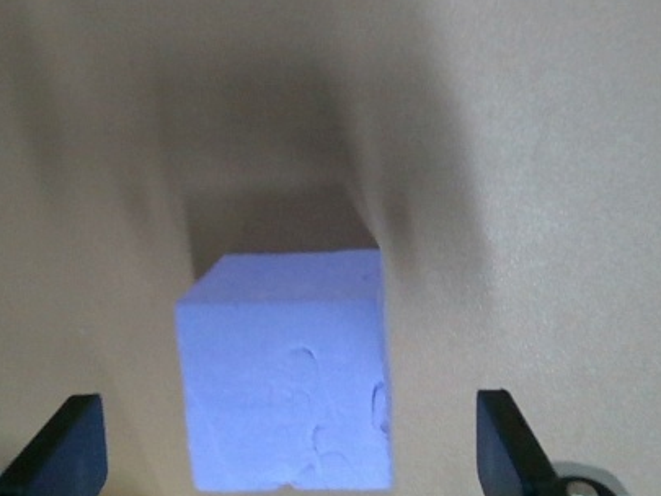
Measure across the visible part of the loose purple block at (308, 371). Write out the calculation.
True size ≈ 5.7 cm
Opposite edges: (184, 378), (388, 368)
Size in the image = √((388 - 184)² + (378 - 368)²) = 204 px
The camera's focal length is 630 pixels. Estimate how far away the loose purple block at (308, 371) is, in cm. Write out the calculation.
Depth = focal length · true size / size in the image = 630 · 5.7 / 204 = 17.6 cm
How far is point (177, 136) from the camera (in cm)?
23.2
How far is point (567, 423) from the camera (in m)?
0.228
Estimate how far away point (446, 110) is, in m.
0.220
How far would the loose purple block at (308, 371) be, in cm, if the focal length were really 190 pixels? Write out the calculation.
Depth = focal length · true size / size in the image = 190 · 5.7 / 204 = 5.3 cm
